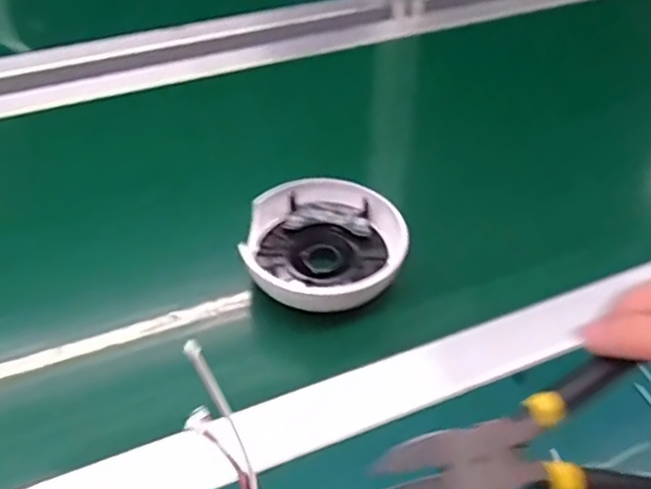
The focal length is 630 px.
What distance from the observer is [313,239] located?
0.482m

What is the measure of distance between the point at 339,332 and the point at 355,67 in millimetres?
483

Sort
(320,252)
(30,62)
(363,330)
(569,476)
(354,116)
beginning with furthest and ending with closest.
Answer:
(354,116), (30,62), (363,330), (320,252), (569,476)

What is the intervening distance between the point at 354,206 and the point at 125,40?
478mm

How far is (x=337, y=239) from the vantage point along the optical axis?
0.481 meters

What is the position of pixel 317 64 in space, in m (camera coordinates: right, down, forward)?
(-0.011, -0.248, 0.873)

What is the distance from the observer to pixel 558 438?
14.75 inches

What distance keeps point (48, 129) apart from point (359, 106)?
1.370ft

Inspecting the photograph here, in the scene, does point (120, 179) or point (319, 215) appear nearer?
point (319, 215)

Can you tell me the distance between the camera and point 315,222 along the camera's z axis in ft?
1.589

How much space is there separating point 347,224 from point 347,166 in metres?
0.481

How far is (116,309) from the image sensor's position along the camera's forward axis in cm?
82.7

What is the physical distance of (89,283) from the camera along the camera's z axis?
0.815m

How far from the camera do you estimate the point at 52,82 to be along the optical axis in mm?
791

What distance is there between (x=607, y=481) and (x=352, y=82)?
2.528 ft

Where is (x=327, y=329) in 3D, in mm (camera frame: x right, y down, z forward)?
(2, 70, 521)

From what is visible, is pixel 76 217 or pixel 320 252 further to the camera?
pixel 76 217

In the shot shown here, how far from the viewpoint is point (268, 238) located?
479 mm

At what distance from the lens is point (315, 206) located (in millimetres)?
493

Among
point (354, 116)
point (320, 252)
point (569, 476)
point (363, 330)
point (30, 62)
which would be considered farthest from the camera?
point (354, 116)

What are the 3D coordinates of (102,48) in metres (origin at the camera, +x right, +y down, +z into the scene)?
(-0.282, -0.248, 0.798)

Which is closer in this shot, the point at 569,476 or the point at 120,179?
the point at 569,476

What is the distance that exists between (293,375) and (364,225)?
0.139 metres
